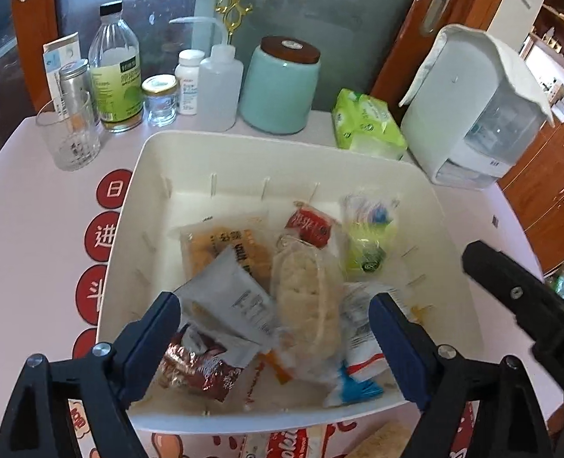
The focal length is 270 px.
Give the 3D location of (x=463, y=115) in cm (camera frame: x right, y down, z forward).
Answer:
(28.8, -17.5, 31.5)

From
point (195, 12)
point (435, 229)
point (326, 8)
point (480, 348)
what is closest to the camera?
point (480, 348)

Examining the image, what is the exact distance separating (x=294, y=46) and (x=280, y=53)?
1.34 inches

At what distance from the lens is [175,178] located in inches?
10.75

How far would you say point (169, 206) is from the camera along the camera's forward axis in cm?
27.9

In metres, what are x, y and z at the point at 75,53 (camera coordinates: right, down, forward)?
(-0.324, -0.279, 0.249)

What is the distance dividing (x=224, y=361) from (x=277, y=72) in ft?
1.100

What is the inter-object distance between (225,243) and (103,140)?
0.902ft

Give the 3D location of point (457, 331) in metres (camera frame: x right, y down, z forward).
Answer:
(0.183, 0.106, 0.215)

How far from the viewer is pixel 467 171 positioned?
0.407 m

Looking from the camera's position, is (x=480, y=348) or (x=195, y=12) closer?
(x=480, y=348)

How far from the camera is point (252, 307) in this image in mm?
189

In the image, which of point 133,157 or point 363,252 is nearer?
point 363,252

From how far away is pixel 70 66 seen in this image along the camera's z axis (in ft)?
0.768

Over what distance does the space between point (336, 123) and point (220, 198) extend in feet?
0.801

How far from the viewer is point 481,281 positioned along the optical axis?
0.321ft

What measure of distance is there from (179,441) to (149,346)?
0.170m

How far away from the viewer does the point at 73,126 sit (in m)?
0.238

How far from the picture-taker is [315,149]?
262 mm

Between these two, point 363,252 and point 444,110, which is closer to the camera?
point 363,252

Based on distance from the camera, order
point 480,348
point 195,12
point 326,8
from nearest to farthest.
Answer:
point 480,348 → point 195,12 → point 326,8

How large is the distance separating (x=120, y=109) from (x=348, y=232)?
1.136 feet

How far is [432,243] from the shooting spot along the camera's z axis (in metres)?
0.270
